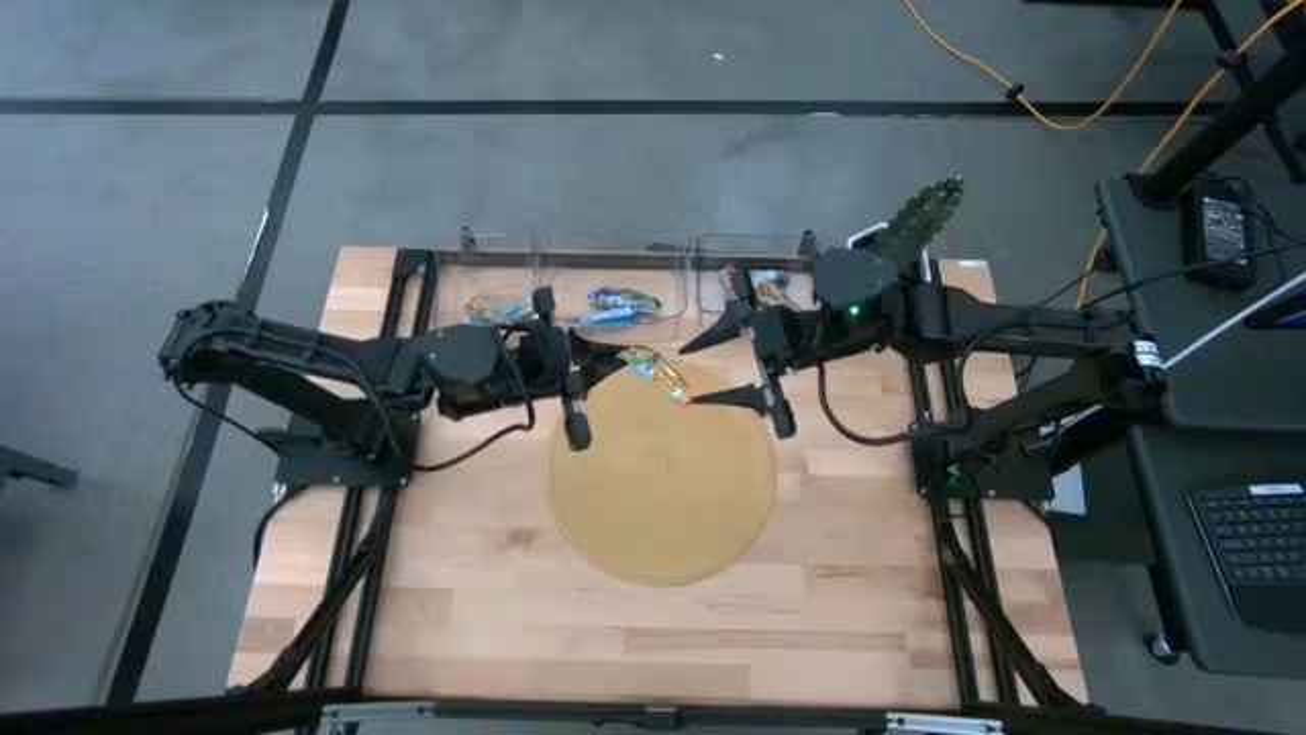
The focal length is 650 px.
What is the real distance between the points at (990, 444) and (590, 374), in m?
0.569
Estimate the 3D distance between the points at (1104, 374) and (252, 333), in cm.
87.6
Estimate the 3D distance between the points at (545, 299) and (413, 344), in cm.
14.6
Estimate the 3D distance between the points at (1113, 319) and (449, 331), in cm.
64.8
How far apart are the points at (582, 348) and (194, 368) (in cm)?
40.6
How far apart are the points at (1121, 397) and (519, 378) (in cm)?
63.2
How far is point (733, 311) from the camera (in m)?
0.691
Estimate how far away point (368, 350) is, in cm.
67.7
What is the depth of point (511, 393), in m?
0.685
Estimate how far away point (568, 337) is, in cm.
71.9
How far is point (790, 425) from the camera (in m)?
0.643
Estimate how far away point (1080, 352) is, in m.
0.644
